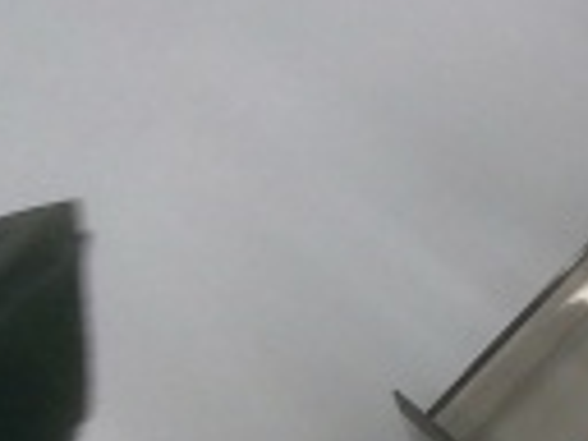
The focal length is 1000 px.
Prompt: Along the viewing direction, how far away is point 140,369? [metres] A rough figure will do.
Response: 0.20

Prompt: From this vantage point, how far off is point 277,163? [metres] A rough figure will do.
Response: 0.23

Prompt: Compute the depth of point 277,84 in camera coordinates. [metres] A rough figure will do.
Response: 0.24

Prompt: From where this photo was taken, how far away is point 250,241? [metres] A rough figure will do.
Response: 0.22

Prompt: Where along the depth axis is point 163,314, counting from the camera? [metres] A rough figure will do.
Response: 0.21

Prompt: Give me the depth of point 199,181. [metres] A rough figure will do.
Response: 0.23

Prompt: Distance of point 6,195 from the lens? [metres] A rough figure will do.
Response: 0.23

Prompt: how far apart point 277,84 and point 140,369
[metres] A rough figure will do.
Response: 0.08

